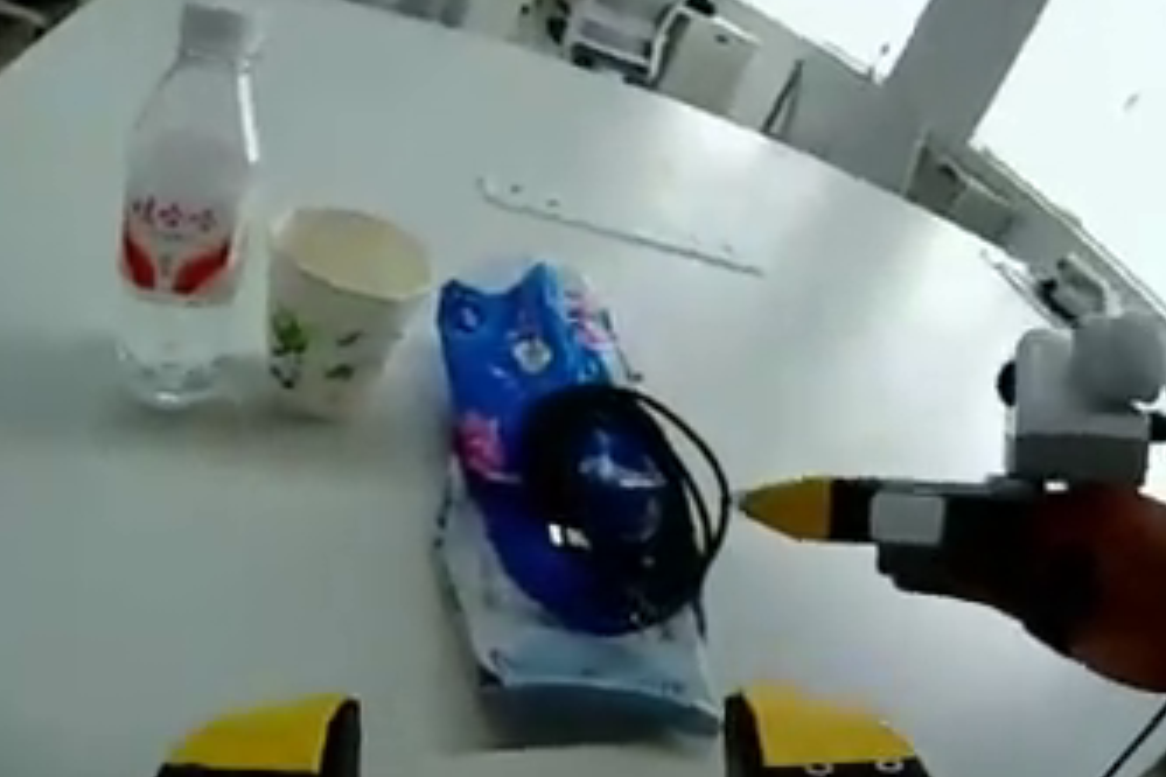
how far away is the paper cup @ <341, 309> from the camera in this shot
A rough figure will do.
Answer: 11 in
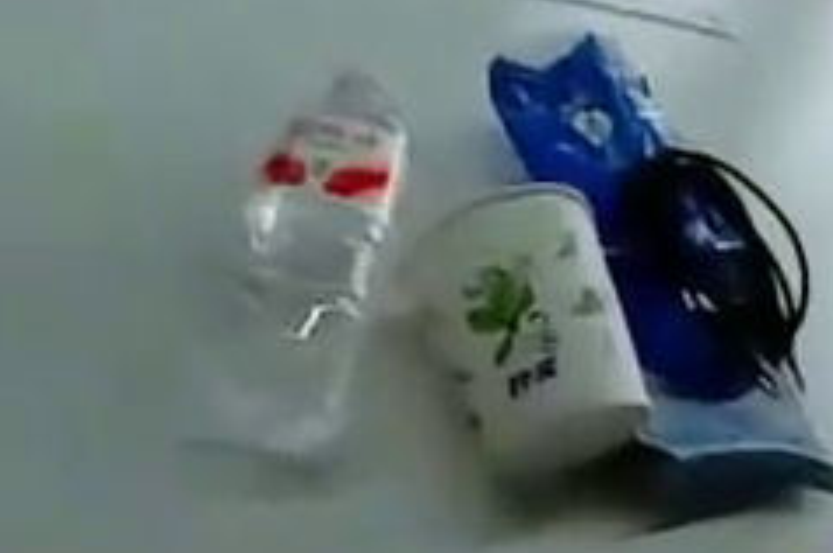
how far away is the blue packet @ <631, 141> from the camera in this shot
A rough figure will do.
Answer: 14 in
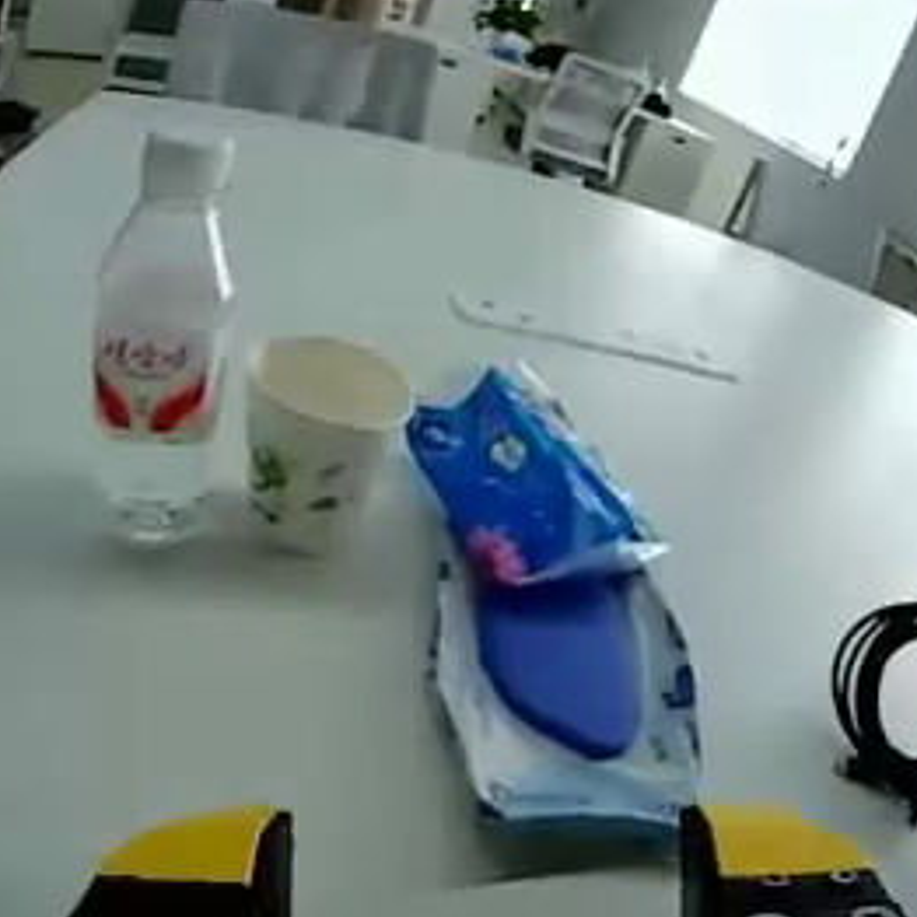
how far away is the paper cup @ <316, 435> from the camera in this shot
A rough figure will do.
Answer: 11 in
